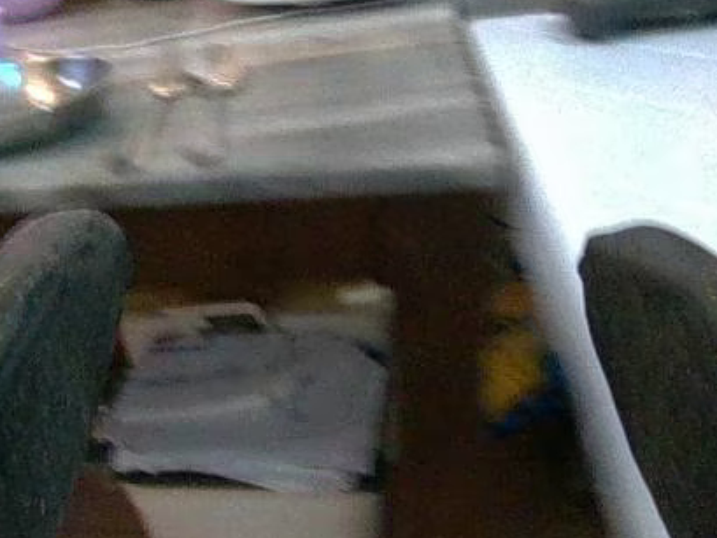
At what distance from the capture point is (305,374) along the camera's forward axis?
927 mm

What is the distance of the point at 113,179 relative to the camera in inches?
15.32

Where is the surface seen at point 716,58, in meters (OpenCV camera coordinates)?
(0.243, -0.144, 0.492)

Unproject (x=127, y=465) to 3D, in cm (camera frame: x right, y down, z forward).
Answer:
(-28.1, 23.7, 86.1)

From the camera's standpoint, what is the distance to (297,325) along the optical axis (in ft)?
3.306

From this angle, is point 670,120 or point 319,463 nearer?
point 670,120

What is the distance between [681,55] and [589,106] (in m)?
0.127

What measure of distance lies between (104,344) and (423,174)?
11.71 inches

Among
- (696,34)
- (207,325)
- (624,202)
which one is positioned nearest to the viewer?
(624,202)

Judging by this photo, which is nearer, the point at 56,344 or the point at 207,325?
the point at 56,344

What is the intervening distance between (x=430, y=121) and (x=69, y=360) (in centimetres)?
36.6

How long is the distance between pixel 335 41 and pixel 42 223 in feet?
1.828

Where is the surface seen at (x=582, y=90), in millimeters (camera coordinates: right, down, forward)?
(143, -115, 458)

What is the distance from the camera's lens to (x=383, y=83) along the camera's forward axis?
491 mm

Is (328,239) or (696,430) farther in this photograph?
(328,239)

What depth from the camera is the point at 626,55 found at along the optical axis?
1.703 feet

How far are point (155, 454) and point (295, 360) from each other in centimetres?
21.1

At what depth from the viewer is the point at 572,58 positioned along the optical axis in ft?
1.715

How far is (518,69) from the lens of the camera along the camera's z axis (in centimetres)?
51.4

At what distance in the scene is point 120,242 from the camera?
0.097m

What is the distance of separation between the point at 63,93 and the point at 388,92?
23.4 centimetres

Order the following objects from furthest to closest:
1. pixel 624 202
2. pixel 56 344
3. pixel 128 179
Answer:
pixel 128 179 > pixel 624 202 > pixel 56 344

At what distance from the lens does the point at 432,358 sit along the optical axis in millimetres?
475
